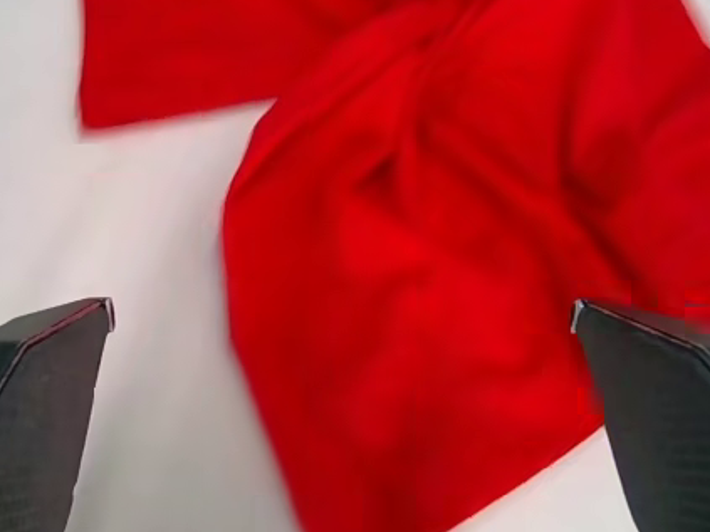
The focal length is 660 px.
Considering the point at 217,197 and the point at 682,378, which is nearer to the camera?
the point at 682,378

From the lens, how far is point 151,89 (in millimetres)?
246

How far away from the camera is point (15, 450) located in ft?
0.221

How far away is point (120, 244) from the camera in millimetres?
210

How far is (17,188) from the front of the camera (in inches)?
8.68

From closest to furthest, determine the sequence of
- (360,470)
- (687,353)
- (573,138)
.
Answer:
(687,353) → (360,470) → (573,138)

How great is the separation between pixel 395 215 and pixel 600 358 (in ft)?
0.402

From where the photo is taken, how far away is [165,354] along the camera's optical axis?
19.0 cm

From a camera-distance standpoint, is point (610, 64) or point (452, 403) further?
point (610, 64)

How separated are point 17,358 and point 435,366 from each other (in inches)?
5.45

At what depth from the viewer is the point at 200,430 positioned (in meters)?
0.179

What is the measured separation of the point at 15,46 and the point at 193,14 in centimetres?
7.4

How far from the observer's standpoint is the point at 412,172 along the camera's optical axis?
8.87 inches

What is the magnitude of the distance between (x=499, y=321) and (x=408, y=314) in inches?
1.08

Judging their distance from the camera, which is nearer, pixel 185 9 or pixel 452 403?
pixel 452 403

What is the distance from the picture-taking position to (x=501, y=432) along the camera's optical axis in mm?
185

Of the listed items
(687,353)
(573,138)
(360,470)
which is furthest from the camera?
(573,138)

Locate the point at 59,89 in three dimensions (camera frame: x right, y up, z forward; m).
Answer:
(-0.114, 0.068, 0.246)

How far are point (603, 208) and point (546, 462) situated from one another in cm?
8.4

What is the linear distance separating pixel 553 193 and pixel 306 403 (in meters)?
0.111

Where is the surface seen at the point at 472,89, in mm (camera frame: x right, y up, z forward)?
(44, 67, 252)

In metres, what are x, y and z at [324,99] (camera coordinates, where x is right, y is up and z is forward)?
(-0.010, 0.056, 0.220)

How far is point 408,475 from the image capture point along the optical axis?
0.579 ft
